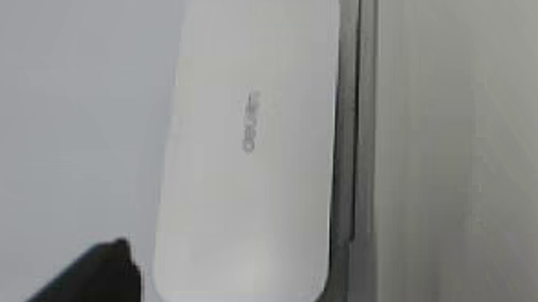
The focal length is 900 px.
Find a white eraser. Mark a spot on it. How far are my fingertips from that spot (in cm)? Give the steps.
Where the fingertips would meet: at (365, 299), depth: about 12.1 cm
White eraser: at (242, 253), depth: about 31.4 cm
Forward = object depth - fingertip depth = 31.4 - 12.1 = 19.3 cm
Right of the fingertips: about -4.5 cm
Down from the fingertips: about 2.4 cm
Straight-line distance = sqrt(forward^2 + right^2 + down^2) = sqrt(19.3^2 + (-4.5)^2 + 2.4^2) = 20.0 cm
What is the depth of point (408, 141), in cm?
36.1
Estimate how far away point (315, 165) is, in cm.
32.8
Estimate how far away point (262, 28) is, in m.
0.35
